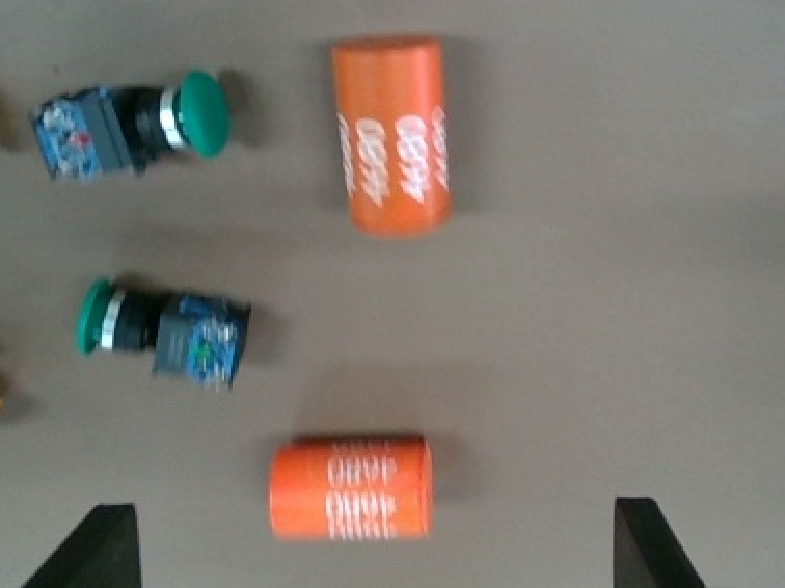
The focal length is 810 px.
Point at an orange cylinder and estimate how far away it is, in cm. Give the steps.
Pixel: (387, 75)
Edges: (341, 139), (444, 131)
Span in the image = √((444 - 341)² + (139 - 131)²) = 103 px
Actual span ≈ 4.4 cm
Depth = focal length × actual span / span in the image = 810 × 4.4 / 103 = 34.6 cm
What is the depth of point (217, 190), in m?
0.390
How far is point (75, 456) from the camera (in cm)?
45.2
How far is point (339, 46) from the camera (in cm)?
34.2
